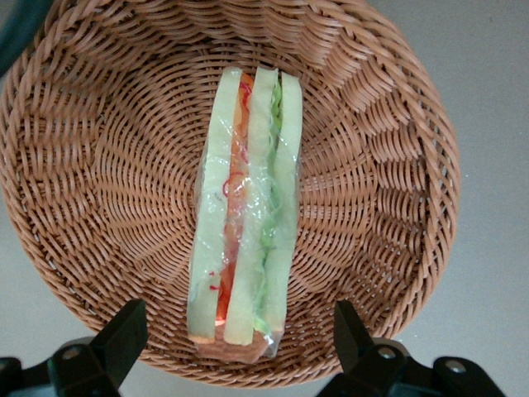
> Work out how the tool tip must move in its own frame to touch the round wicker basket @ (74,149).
12.9cm to the left, 7.9cm up, 8.6cm forward
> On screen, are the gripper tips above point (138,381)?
yes
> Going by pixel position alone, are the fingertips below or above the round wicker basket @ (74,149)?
below
